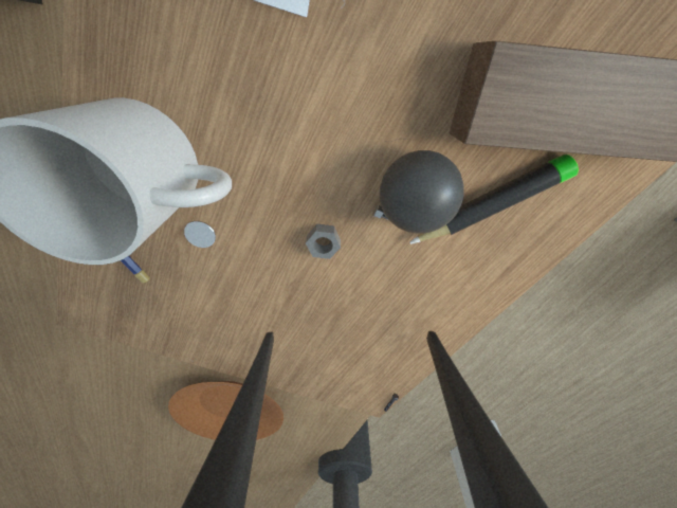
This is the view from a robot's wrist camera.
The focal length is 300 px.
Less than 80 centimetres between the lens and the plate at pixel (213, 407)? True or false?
True
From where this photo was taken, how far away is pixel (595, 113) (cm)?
17.6 centimetres
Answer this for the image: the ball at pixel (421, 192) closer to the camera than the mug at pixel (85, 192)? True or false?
True
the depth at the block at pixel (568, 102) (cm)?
17.3 centimetres
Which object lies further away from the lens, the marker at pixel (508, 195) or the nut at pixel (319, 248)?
The nut
